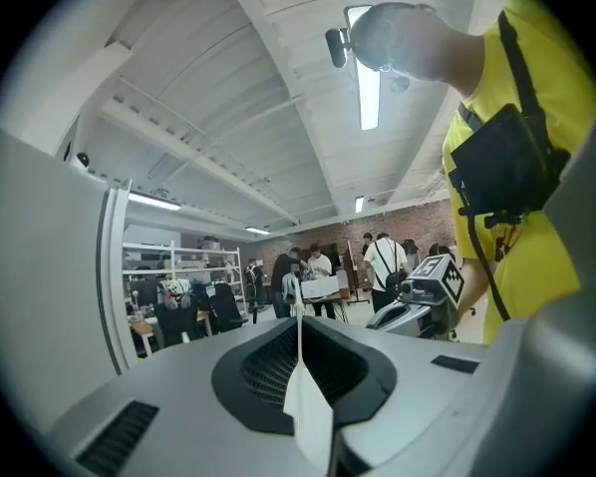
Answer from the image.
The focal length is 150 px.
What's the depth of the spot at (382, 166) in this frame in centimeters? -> 279 centimetres
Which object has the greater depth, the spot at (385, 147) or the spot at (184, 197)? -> The spot at (184, 197)
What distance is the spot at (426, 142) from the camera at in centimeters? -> 173 centimetres
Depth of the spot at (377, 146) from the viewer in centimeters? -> 219 centimetres
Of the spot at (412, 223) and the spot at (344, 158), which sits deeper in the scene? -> The spot at (412, 223)
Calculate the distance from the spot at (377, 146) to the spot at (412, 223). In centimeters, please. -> 353 centimetres
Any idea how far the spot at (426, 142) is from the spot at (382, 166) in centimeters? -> 110 centimetres
